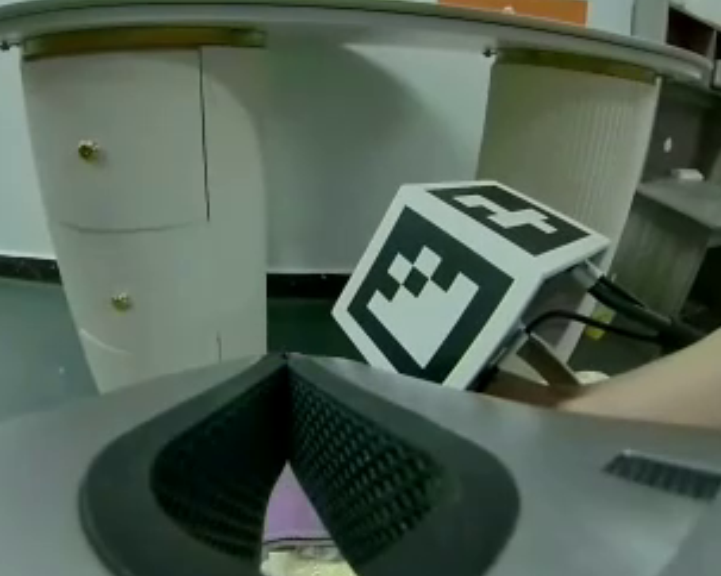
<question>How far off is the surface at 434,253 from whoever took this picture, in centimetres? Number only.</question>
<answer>13.1</answer>
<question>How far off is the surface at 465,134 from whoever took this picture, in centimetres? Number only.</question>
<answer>91.9</answer>
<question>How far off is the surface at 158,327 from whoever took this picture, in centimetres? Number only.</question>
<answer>49.6</answer>
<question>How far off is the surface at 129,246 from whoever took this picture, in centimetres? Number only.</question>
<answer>40.5</answer>
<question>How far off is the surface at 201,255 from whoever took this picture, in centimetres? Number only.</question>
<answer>47.2</answer>
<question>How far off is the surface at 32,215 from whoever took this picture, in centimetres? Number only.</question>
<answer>81.6</answer>
